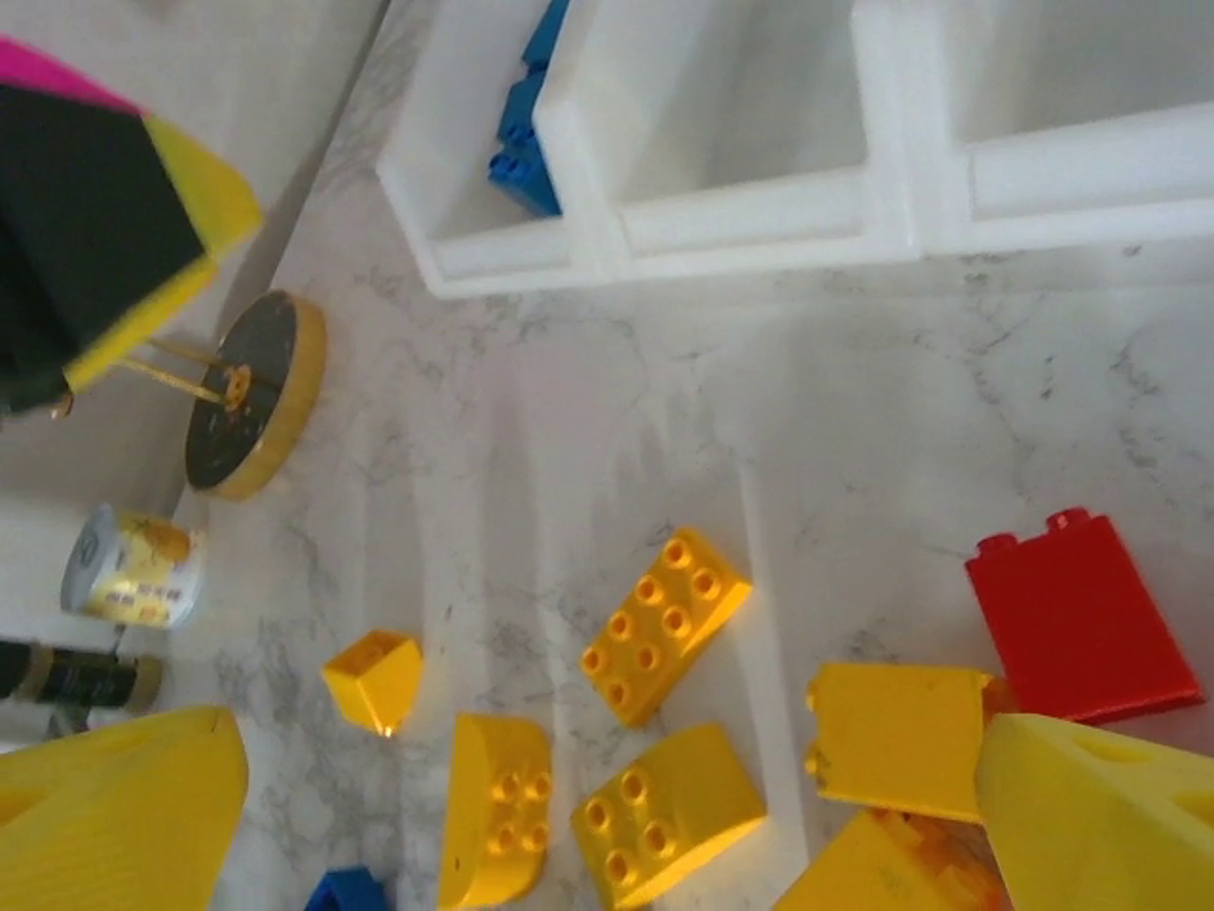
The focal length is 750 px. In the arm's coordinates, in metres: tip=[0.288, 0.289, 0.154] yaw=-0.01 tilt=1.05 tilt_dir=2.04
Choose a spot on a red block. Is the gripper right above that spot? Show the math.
Red block: at (1089, 653)
Going straight down, the gripper lands at: (911, 784)
Error right in the image ~ 0.042 m
Error up in the image ~ 0.024 m
Image right, in the arm's axes = (cos(yaw), sin(yaw)) = (cos(-0.01), sin(-0.01)) = (1.000, -0.010)
Image up, in the arm's axes = (-sin(yaw), cos(yaw)) = (0.010, 1.000)
Move = error right * image right + error up * image up = 0.042 * (1.000, -0.010) + 0.024 * (0.010, 1.000) = (0.042, 0.024) m
Goal = tip + move = (0.288, 0.289) + (0.042, 0.024) = (0.330, 0.313) m
Length of the move = sqrt(0.042**2 + 0.024**2) = 0.048 m
Lined up (within 0.02 m)? 0.048 >= 0.02, so no
